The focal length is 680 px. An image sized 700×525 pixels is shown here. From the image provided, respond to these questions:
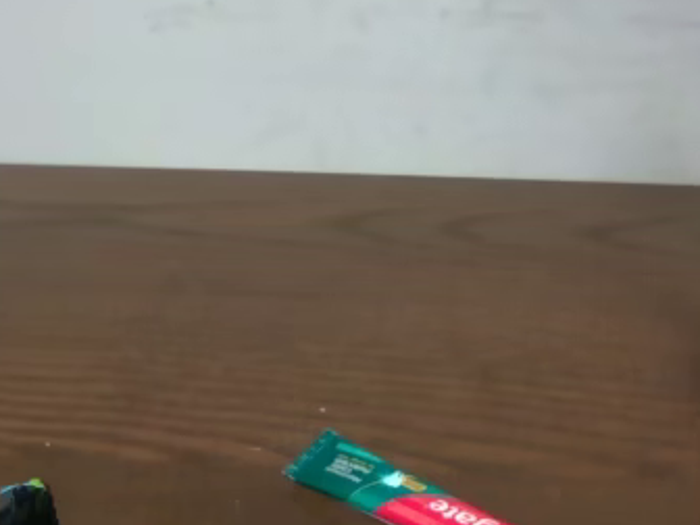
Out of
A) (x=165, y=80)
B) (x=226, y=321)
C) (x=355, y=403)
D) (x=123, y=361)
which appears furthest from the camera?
(x=165, y=80)

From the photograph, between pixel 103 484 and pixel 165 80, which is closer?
pixel 103 484

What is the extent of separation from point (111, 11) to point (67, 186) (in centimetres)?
15.2

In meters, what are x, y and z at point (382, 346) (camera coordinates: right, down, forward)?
(0.019, 0.050, 0.400)

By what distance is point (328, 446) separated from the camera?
1.045 feet

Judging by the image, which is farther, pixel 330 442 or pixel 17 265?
pixel 17 265

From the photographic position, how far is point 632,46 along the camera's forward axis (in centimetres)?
54.9

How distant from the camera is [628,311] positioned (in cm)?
43.5

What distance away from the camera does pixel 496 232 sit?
20.81 inches

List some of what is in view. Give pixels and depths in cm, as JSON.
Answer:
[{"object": "Colgate toothpaste tube", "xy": [455, 523], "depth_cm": 27.1}]

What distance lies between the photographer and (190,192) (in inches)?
23.00

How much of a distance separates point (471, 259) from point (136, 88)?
0.33 meters

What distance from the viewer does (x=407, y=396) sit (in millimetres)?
364

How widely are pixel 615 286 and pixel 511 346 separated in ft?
0.36

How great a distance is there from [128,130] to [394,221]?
0.847ft

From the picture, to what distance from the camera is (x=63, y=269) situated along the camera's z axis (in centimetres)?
47.4

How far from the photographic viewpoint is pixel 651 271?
18.77 inches

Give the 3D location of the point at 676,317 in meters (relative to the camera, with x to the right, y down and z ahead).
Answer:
(0.210, 0.036, 0.428)
